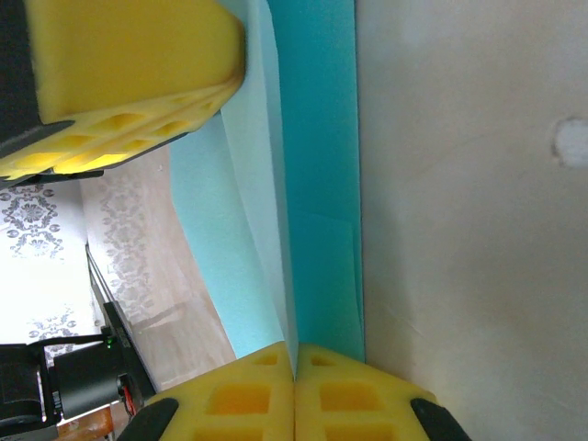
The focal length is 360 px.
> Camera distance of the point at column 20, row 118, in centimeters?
6 cm
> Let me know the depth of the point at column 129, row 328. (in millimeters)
373 mm
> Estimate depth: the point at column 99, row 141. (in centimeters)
8 cm
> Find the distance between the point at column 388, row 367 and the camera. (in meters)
0.08 m
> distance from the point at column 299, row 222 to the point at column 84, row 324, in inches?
28 in
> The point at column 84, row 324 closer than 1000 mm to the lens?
yes
